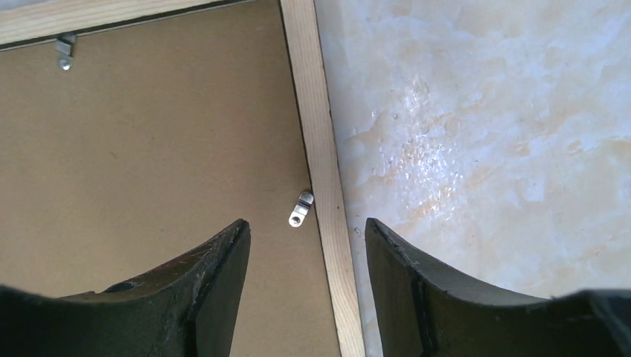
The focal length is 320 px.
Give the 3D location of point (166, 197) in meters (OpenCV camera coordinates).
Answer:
(-0.090, 0.010, 0.193)

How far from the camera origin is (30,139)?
0.19 metres

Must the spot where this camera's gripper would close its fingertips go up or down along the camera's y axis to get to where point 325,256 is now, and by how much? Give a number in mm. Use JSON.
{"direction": "down", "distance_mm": 24}

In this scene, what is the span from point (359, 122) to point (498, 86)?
2.99 inches

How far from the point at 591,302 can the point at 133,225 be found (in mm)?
219

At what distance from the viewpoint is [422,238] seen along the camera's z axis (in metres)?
0.20

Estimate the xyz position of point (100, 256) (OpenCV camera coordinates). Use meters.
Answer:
(-0.140, 0.050, 0.207)

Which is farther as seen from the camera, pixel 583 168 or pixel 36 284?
pixel 36 284

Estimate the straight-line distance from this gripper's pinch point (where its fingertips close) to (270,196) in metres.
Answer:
0.05

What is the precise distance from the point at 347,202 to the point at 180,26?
0.429 feet

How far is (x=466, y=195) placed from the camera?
0.619 ft

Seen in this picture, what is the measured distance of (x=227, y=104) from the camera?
174mm

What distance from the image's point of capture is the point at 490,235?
0.20 meters

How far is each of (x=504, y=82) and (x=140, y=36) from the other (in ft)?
0.63

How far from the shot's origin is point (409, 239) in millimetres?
199

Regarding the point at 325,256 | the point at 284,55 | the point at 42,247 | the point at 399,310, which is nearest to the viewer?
the point at 399,310

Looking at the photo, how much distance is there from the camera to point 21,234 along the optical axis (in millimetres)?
206

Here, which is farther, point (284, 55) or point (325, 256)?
point (325, 256)

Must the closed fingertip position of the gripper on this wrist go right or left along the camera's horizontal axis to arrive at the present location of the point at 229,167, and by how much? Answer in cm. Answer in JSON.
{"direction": "left", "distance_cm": 4.6}

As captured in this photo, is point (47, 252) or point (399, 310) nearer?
point (399, 310)

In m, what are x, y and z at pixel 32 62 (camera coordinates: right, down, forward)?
(-0.155, -0.064, 0.174)

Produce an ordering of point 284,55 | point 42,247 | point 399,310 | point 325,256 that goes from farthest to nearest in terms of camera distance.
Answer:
point 42,247, point 325,256, point 284,55, point 399,310

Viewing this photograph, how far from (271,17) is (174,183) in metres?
0.11

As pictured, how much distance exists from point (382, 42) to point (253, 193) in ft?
0.36

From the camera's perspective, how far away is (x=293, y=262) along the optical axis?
0.658ft

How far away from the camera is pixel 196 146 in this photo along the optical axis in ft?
0.60

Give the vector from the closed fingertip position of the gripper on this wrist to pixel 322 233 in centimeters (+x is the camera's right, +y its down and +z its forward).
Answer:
(0.8, 0.9, 3.2)
